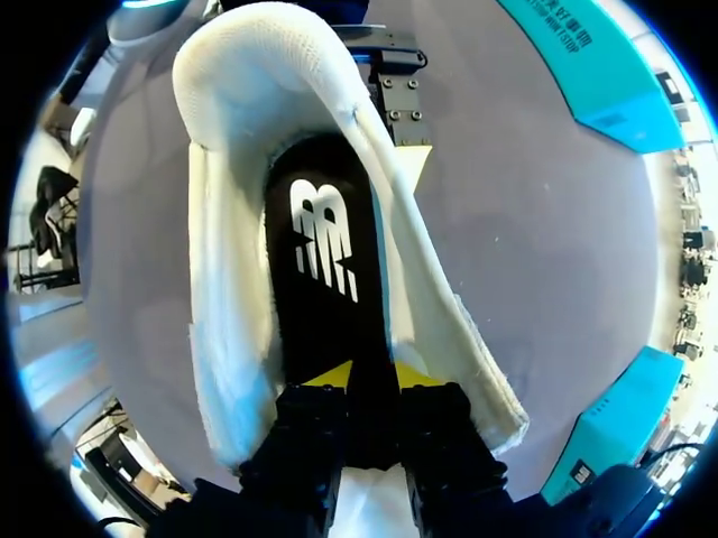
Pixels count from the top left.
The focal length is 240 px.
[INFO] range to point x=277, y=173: 10.5 cm
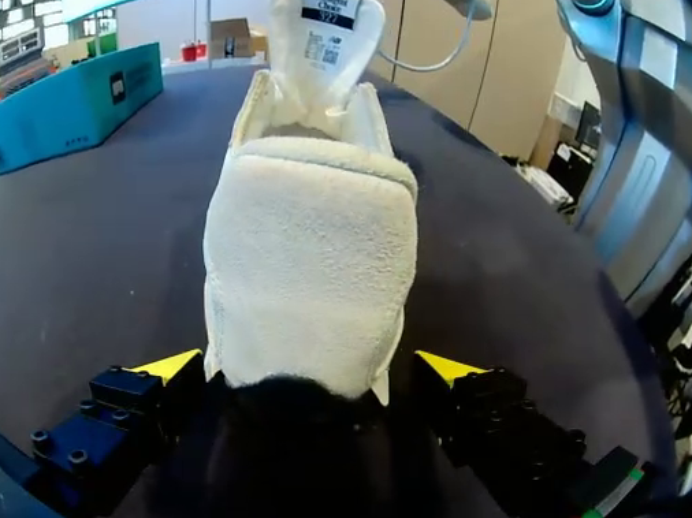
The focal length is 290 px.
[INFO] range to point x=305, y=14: 12.8 cm
